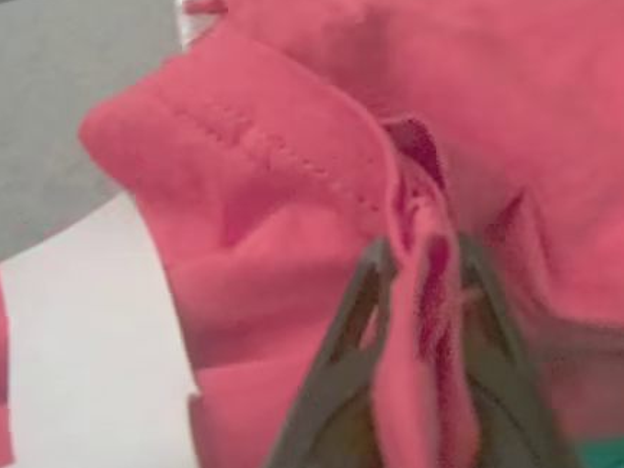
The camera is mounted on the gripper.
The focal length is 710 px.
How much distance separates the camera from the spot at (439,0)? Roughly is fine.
Around 21 cm.
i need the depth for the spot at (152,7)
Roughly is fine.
Around 29 cm.
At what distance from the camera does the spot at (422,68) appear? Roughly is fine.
Around 18 cm.
